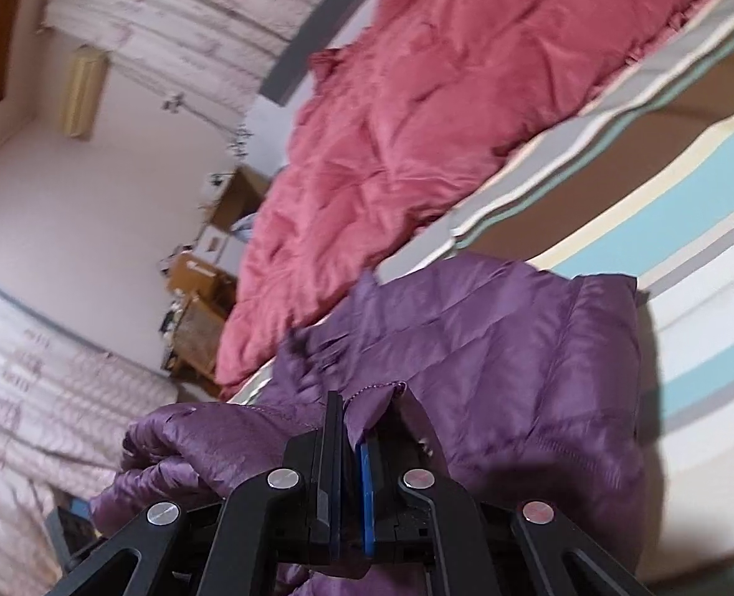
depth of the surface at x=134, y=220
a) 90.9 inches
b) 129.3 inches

a

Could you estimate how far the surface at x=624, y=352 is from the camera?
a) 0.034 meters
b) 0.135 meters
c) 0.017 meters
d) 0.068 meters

b

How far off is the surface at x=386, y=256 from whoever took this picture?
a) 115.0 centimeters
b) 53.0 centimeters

b

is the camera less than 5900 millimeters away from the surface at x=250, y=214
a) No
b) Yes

b

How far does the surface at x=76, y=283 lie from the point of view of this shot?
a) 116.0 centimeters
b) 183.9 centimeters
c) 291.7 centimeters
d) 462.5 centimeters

b

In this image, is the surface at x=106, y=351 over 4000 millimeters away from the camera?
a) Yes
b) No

b

